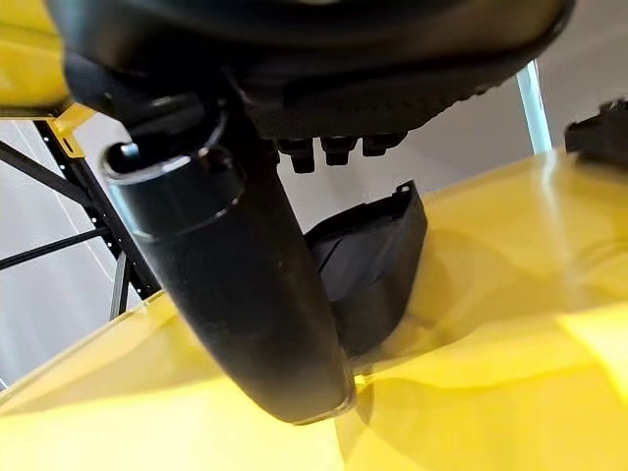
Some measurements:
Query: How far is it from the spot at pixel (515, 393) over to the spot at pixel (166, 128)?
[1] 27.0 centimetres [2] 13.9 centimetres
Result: [2] 13.9 centimetres
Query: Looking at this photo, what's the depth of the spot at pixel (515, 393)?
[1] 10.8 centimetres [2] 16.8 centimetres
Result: [1] 10.8 centimetres
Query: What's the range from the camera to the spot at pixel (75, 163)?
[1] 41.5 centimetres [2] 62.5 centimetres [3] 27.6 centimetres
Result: [2] 62.5 centimetres
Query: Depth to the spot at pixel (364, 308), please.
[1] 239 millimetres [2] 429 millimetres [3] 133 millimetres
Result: [3] 133 millimetres
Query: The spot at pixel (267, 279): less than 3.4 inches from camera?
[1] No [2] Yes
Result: [2] Yes
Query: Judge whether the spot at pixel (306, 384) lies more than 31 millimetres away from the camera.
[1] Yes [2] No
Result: [1] Yes
